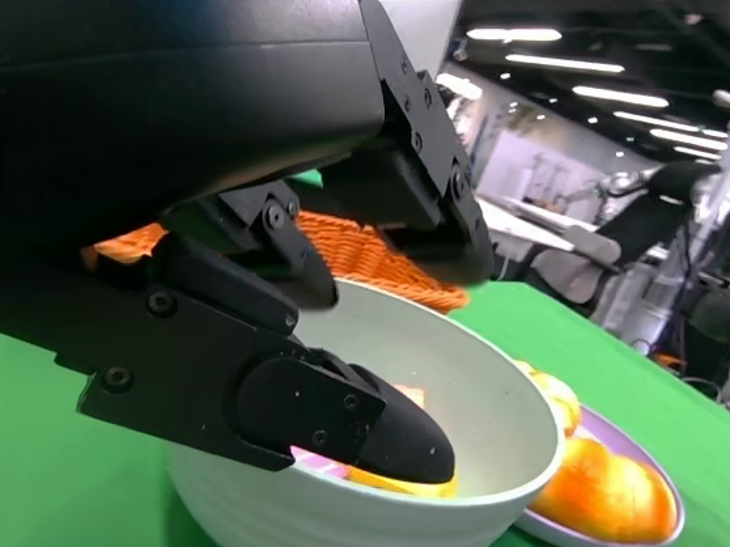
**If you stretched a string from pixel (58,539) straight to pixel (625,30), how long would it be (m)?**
roughly 6.321 meters

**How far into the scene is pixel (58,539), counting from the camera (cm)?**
roughly 21.7 centimeters

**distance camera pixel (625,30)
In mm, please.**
roughly 5192 millimeters

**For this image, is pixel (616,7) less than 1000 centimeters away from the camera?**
yes

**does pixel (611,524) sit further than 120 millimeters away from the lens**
yes

